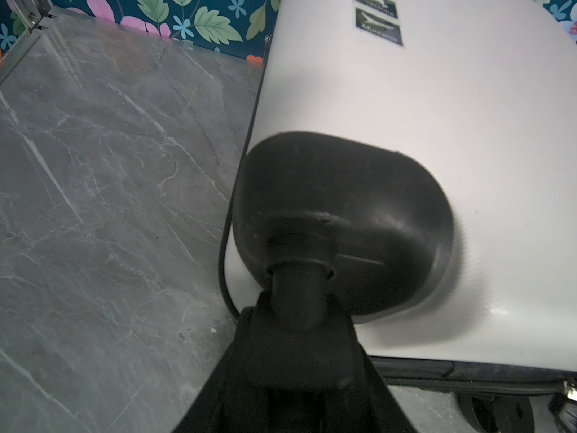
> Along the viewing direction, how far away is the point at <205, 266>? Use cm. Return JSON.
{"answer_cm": 27.4}
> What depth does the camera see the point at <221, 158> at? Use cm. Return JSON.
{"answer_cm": 33.6}
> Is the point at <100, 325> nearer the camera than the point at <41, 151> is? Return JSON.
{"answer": true}
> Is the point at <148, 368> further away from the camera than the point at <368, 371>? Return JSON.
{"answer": true}
